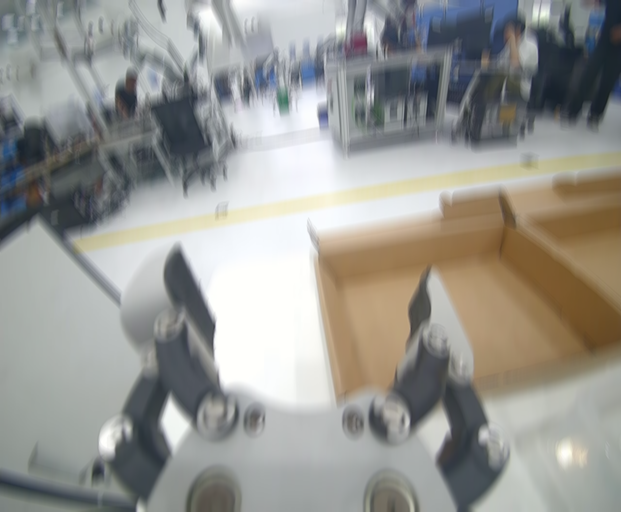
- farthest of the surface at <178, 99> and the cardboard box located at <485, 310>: the surface at <178, 99>
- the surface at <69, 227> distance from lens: 2.55 m
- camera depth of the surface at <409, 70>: 2.88 m
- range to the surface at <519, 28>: 2.01 m
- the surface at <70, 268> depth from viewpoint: 0.43 m
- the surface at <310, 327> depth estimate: 0.36 m
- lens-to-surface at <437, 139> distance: 2.76 m
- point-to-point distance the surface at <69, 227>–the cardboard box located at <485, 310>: 3.76 m
